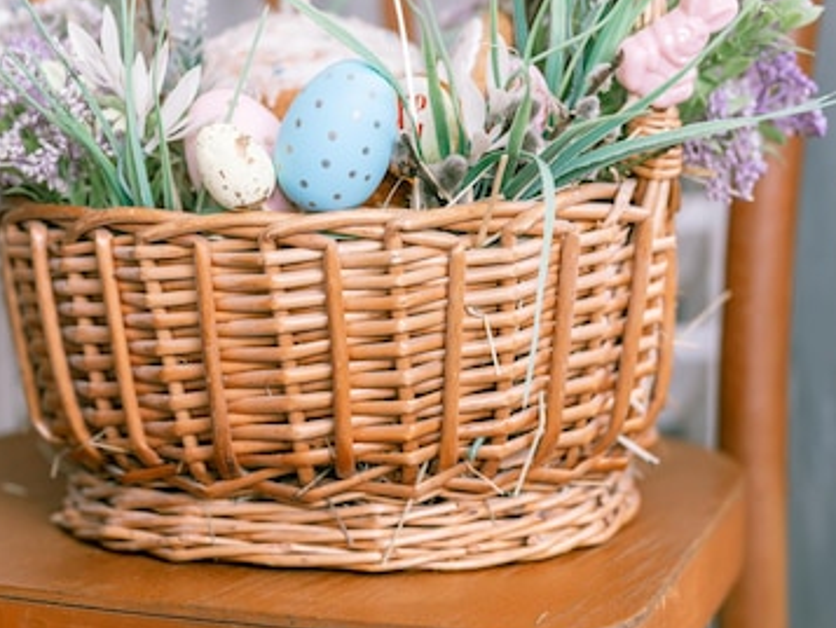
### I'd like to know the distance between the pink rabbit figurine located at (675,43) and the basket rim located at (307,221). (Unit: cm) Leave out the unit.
16.3

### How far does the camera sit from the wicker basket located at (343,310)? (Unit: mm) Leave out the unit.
897

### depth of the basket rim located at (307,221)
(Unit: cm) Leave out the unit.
88.7

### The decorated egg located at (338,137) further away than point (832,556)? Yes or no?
no

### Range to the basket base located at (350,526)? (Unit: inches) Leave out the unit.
37.1

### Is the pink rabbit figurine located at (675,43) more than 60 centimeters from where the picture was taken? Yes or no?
yes

